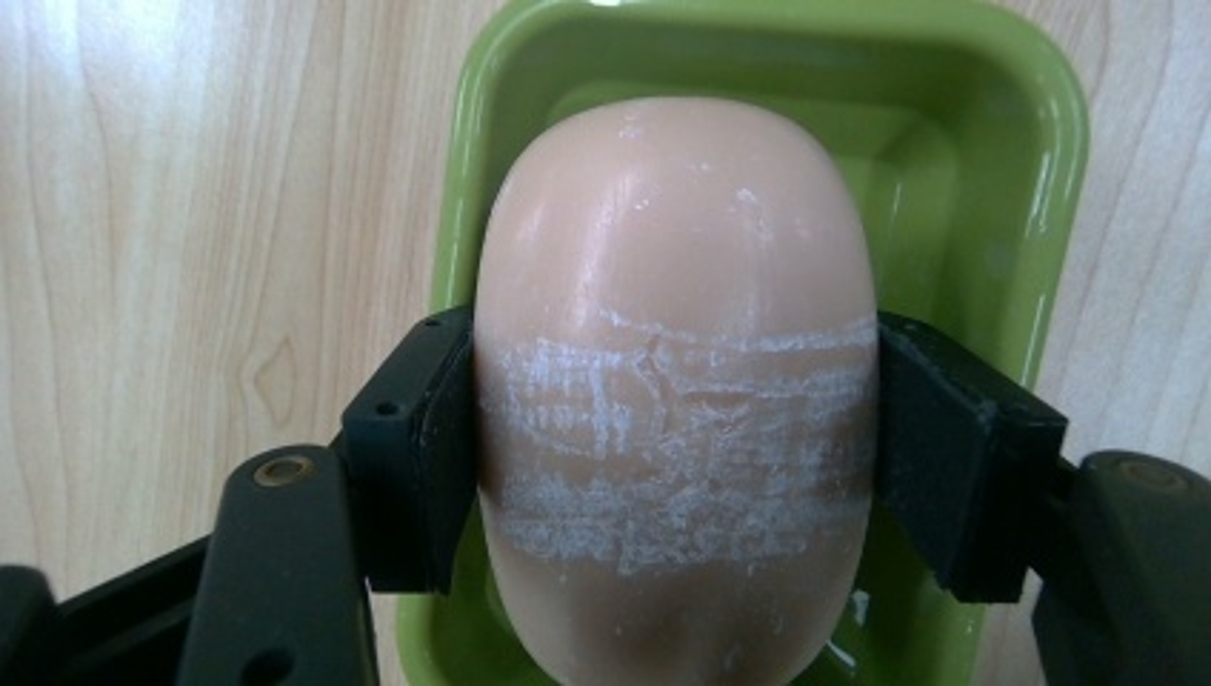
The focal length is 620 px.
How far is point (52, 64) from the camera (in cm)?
14.4
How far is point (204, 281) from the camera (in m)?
0.144
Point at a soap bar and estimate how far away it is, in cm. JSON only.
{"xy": [675, 295], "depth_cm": 6.4}
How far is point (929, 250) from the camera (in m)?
0.105
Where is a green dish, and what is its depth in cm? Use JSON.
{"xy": [926, 84], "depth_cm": 9.3}
